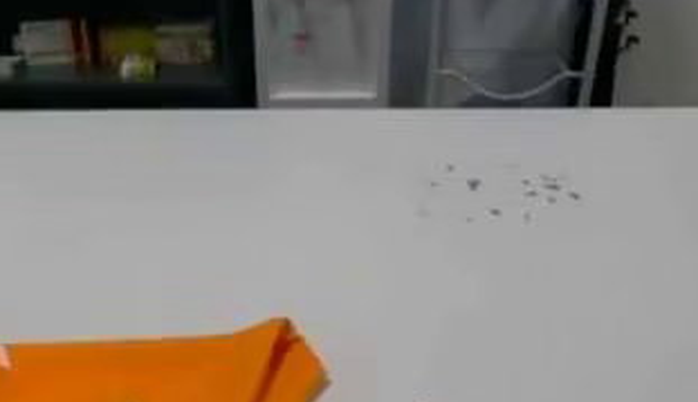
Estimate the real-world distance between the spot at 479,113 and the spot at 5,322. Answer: About 44.3 cm.
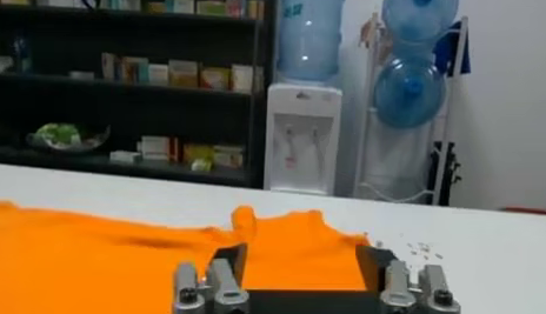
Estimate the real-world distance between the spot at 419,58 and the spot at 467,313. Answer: About 135.2 cm.
